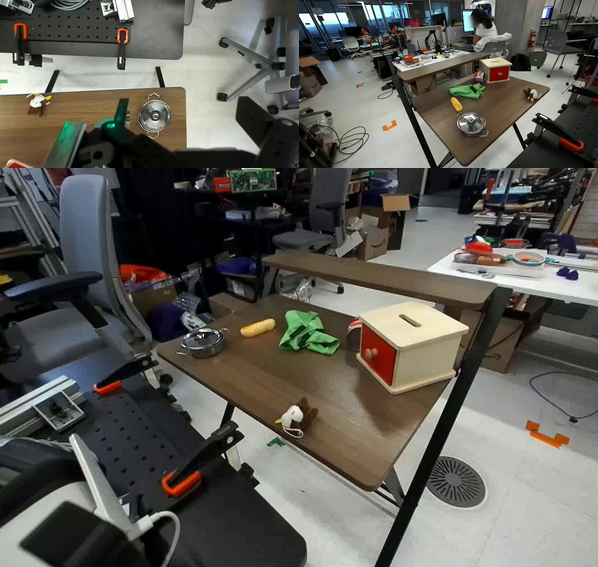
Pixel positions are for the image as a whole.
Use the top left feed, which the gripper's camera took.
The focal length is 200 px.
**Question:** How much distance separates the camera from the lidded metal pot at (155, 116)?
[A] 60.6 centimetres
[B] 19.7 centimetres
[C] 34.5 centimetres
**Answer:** A

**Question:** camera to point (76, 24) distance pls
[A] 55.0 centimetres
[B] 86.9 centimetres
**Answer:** A

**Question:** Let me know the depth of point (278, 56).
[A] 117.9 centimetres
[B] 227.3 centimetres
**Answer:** A

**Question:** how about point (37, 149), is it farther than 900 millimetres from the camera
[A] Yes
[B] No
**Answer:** B

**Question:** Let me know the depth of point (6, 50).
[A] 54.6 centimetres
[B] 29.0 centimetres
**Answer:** A

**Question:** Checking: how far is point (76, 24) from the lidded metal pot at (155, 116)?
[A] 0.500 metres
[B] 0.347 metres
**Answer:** B

